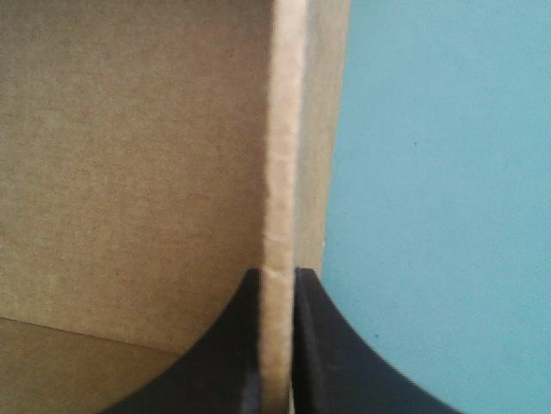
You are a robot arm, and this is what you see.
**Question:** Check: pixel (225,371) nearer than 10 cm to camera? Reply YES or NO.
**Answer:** YES.

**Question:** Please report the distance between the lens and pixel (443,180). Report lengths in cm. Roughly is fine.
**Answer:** 38 cm.

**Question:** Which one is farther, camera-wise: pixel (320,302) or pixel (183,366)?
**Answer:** Pixel (320,302).

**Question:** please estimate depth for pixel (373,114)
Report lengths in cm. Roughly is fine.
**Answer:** 40 cm.

